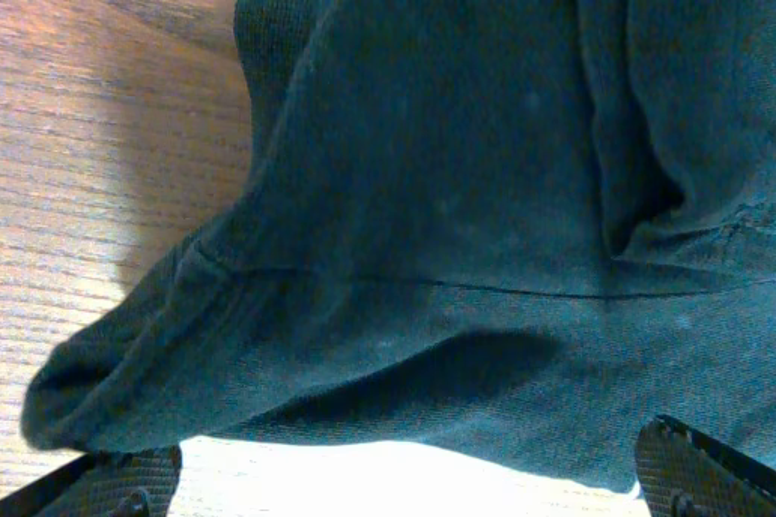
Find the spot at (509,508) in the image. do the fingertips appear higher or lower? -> higher
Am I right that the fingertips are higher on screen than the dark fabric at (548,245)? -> no
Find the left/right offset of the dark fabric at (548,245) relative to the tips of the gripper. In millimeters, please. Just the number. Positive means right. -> 33
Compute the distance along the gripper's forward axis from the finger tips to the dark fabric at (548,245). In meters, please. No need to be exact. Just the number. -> 0.03
